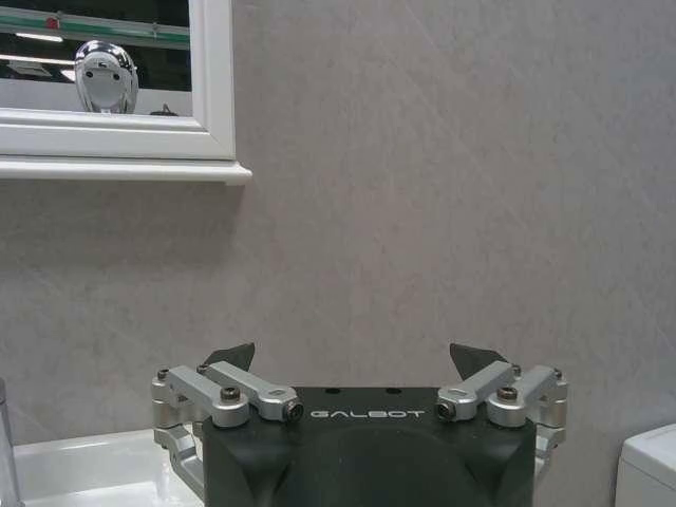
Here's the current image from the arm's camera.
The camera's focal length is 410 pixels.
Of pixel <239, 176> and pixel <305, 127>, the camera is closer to pixel <239, 176>.
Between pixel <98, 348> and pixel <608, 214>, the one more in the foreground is pixel <98, 348>.
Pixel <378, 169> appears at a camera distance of 0.652 m.
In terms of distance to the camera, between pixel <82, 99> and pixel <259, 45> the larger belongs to pixel <259, 45>.
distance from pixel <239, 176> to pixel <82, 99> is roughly 0.202 m
